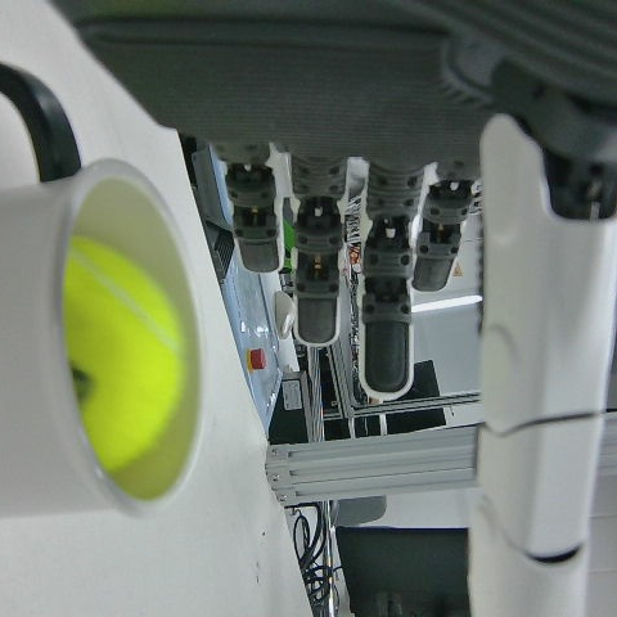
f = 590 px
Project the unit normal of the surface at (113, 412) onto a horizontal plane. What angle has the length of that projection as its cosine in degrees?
About 19 degrees.
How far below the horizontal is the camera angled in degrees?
About 8 degrees.
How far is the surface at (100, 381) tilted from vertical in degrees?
About 20 degrees.
